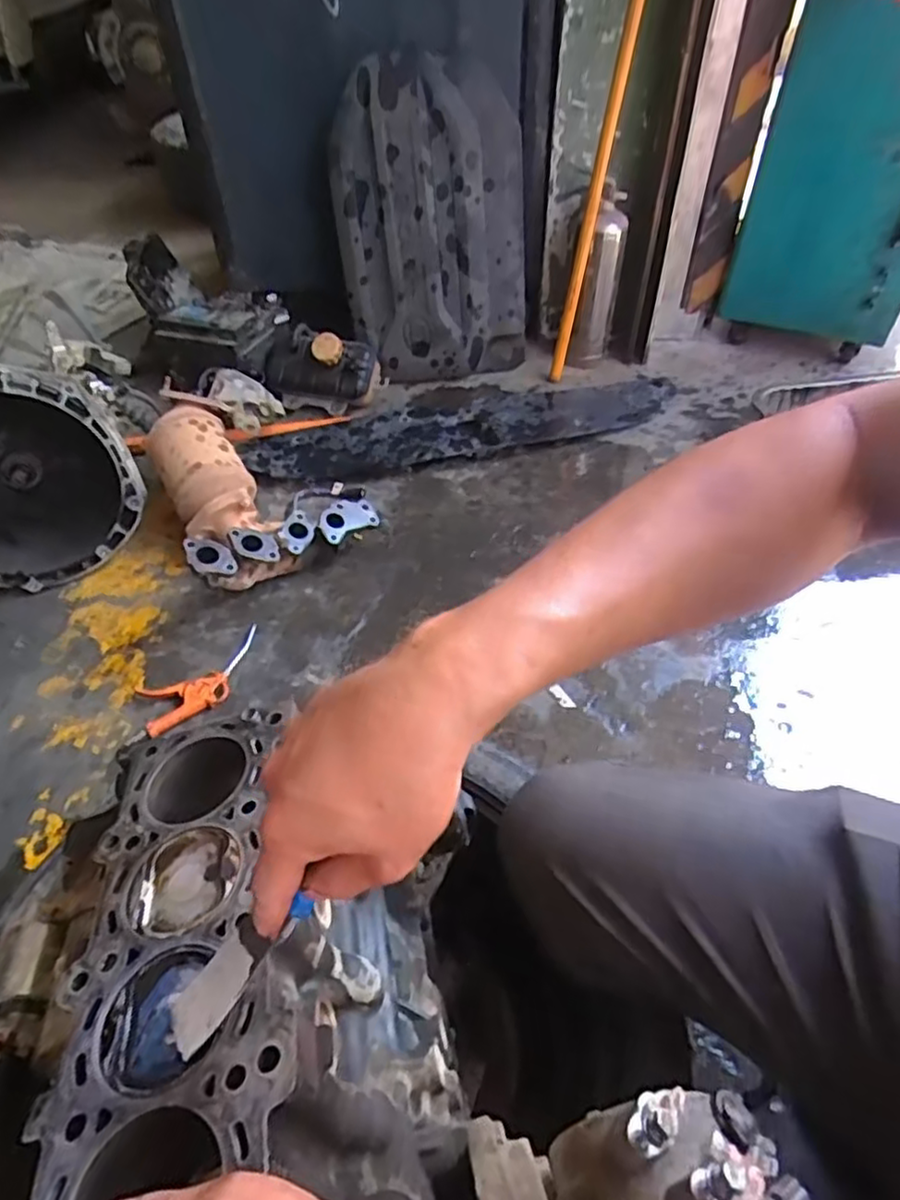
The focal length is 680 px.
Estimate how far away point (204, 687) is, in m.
0.964
